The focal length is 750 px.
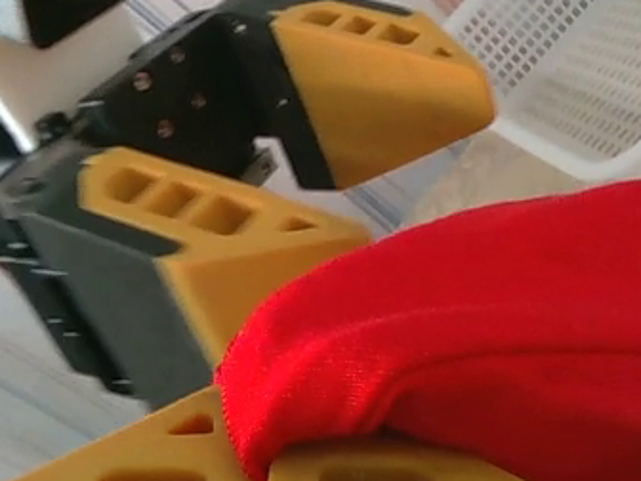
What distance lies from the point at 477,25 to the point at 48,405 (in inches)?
24.77

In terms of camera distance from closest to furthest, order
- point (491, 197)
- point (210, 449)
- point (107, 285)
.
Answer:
point (210, 449) → point (107, 285) → point (491, 197)

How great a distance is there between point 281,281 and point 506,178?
614mm

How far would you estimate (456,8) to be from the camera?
2.473 feet

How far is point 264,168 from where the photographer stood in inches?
9.75

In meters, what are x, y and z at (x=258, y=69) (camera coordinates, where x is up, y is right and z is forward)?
(0.051, -0.018, 0.219)

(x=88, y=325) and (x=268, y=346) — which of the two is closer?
(x=268, y=346)

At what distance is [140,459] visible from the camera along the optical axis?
7.4cm

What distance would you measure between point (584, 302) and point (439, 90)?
110mm

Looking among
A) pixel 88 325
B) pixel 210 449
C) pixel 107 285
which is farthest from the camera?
pixel 88 325

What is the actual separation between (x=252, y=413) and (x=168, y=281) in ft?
0.214

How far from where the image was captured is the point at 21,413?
2.815 ft

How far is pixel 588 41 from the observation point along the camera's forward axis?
0.733 m

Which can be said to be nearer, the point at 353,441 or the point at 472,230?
the point at 353,441

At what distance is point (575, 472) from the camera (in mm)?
88

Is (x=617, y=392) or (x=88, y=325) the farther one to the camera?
(x=88, y=325)

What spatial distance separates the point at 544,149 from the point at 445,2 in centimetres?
34.8

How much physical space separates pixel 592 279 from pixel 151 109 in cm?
13.2

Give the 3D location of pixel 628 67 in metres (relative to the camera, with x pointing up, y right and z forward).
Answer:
(0.152, 0.270, 0.665)

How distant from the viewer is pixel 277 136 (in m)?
0.233

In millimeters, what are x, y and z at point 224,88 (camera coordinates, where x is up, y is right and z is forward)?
(45, -29, 219)

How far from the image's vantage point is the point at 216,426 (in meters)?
0.081

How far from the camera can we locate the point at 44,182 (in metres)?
0.162
